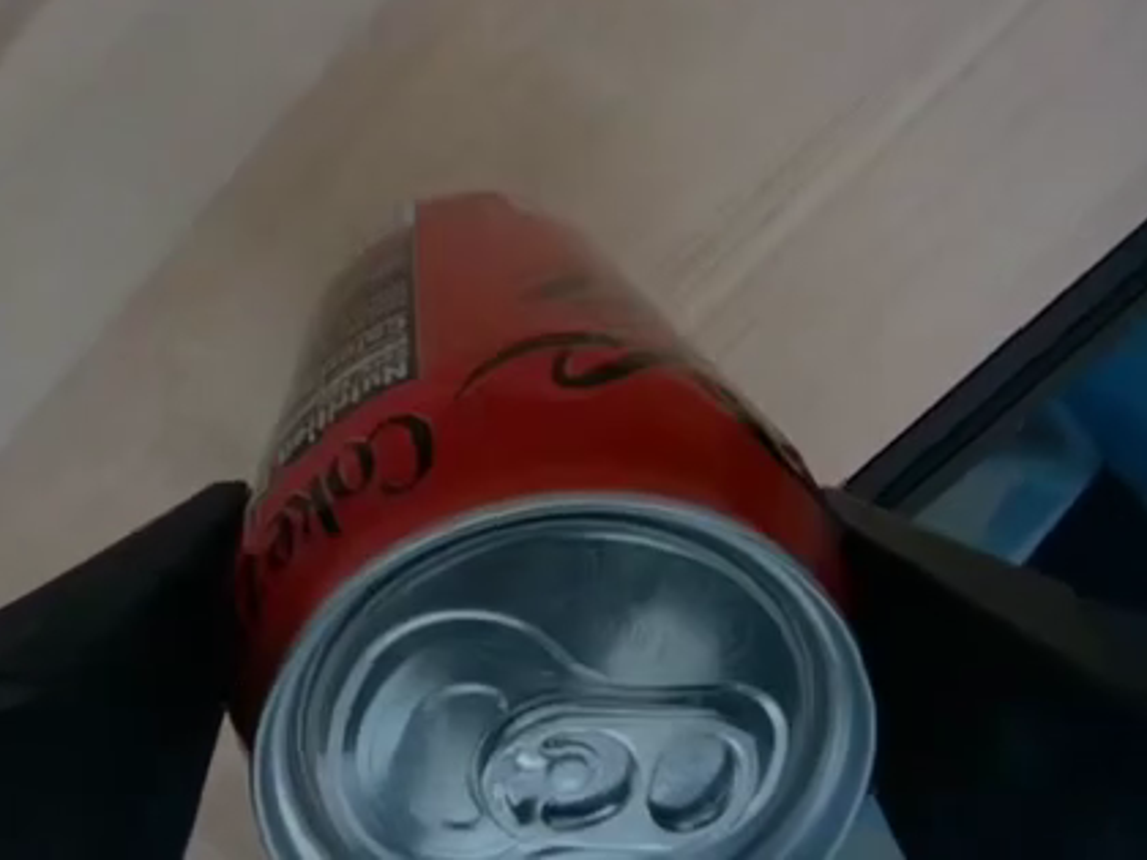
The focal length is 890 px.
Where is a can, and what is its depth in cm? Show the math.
Position in the image: (553, 678)
Opposite edges: (248, 528), (830, 524)
Size in the image = √((830 − 248)² + (528 − 524)²) = 582 px
True size ≈ 5.5 cm
Depth = focal length × true size / size in the image = 890 × 5.5 / 582 = 8.4 cm
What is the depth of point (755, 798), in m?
0.081
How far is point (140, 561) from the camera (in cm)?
7.7
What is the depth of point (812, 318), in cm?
20.5
